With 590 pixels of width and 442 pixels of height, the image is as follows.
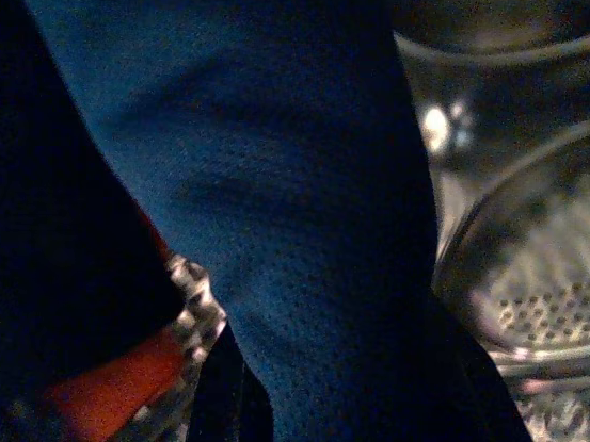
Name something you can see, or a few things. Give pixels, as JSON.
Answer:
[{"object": "navy blue garment", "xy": [280, 209]}, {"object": "perforated drum", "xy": [559, 311]}]

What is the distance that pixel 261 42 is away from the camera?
0.252 feet

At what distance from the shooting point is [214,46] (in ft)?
0.255

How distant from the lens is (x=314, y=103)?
75 mm

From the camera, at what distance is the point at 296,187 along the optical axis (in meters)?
0.073

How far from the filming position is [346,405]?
0.225 ft

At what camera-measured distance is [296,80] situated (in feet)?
0.248

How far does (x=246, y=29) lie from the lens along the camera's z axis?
77mm
